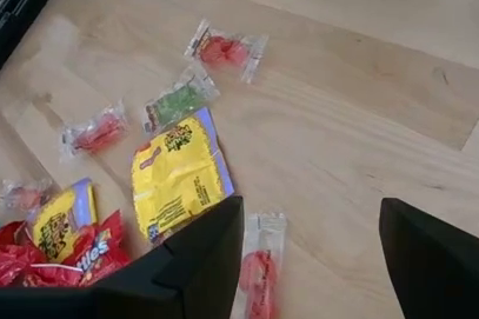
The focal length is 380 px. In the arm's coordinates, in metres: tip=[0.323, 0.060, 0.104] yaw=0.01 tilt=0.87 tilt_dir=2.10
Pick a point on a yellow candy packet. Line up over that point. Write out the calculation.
Yellow candy packet: pixel (180, 174)
Going straight down, the gripper lands at: (407, 245)
Gap right in the picture ≈ -0.149 m
Gap up in the picture ≈ 0.056 m
Picture right, in the arm's axes = (cos(yaw), sin(yaw)) = (cos(0.01), sin(0.01)) = (1.000, 0.010)
Picture up, in the arm's axes = (-sin(yaw), cos(yaw)) = (-0.010, 1.000)
Move = gap right × picture right + gap up × picture up = -0.149 × (1.000, 0.010) + 0.056 × (-0.010, 1.000) = (-0.150, 0.055) m
Goal = tip + move = (0.323, 0.060) + (-0.150, 0.055) = (0.173, 0.115) m
Distance to move = √((-0.150)² + 0.055²) = 0.160 m
Lined up before the move (within 0.02 m)? 0.160 ≥ 0.02, so no
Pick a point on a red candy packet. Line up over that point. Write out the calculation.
Red candy packet: pixel (100, 257)
Going straight down, the gripper lands at: (407, 245)
Gap right in the picture ≈ -0.216 m
Gap up in the picture ≈ 0.000 m
Picture right, in the arm's axes = (cos(yaw), sin(yaw)) = (cos(0.01), sin(0.01)) = (1.000, 0.010)
Picture up, in the arm's axes = (-sin(yaw), cos(yaw)) = (-0.010, 1.000)
Move = gap right × picture right + gap up × picture up = -0.216 × (1.000, 0.010) + 0.000 × (-0.010, 1.000) = (-0.216, -0.002) m
Goal = tip + move = (0.323, 0.060) + (-0.216, -0.002) = (0.107, 0.058) m
Distance to move = √((-0.216)² + (-0.002)²) = 0.216 m
Lined up before the move (within 0.02 m)? 0.216 ≥ 0.02, so no
